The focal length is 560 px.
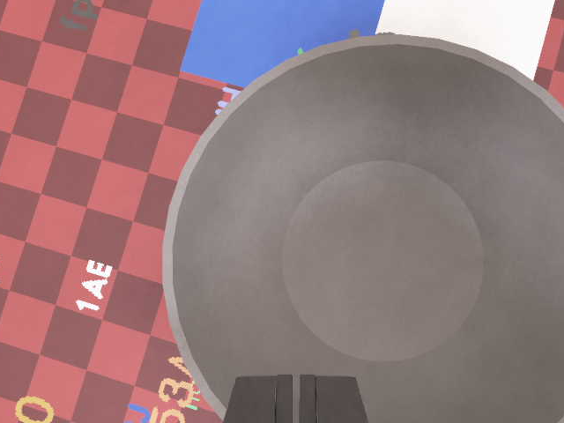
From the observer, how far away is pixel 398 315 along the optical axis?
19.6cm

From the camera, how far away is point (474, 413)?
0.17 meters

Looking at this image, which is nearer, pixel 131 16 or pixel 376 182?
pixel 376 182

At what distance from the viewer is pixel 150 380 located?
20.9cm

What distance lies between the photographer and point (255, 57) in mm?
215

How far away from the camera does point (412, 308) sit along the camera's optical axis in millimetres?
196

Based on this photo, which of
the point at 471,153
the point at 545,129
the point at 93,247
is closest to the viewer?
the point at 545,129

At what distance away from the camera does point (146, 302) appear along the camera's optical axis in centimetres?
21.2

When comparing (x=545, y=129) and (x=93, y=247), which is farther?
(x=93, y=247)

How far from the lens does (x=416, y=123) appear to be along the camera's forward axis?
19.0cm

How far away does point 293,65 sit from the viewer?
169 mm

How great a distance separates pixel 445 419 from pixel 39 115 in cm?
18.4

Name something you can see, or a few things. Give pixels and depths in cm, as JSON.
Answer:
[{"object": "bowl", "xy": [400, 238], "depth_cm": 19.9}]

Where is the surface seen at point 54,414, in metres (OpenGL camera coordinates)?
(-0.084, -0.075, -0.212)

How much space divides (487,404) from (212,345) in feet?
0.28

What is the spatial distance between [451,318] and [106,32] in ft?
0.56

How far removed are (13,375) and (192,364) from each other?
92 millimetres

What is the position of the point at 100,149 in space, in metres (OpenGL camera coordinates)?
(-0.069, 0.024, -0.220)
